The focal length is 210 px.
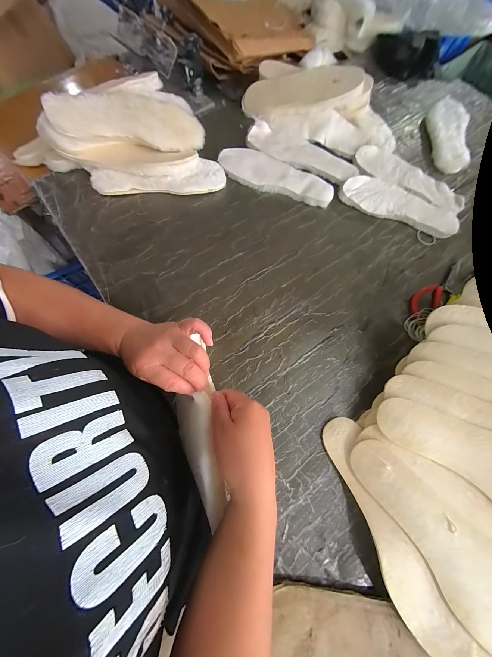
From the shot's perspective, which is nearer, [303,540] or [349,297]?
[303,540]

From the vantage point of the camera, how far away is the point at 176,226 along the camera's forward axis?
0.455 metres

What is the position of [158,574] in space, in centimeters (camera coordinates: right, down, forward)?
(-7.0, 19.7, 17.1)

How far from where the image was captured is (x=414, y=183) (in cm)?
51.0

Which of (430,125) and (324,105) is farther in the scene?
(430,125)

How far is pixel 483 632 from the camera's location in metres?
0.243

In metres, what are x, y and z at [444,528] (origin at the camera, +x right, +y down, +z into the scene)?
(0.251, 0.253, 0.271)

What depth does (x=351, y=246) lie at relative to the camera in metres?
0.471

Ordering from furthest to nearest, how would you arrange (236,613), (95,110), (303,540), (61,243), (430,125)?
1. (61,243)
2. (430,125)
3. (95,110)
4. (303,540)
5. (236,613)

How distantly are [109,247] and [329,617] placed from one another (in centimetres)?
65.5

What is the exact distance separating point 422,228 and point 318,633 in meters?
0.710

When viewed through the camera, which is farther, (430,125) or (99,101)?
(430,125)

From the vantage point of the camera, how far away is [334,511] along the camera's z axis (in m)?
0.312

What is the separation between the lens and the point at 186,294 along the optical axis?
40.5 centimetres

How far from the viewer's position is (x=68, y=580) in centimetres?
13.1

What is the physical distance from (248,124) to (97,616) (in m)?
0.831

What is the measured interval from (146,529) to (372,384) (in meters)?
0.373

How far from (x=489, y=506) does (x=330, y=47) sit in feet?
3.868

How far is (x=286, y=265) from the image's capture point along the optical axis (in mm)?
443

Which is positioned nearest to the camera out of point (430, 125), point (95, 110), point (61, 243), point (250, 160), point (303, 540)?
point (303, 540)

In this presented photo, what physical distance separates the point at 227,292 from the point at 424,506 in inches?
16.77

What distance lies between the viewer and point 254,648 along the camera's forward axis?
16.8 centimetres

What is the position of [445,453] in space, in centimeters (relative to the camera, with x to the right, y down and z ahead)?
(27.3, 17.0, 29.3)
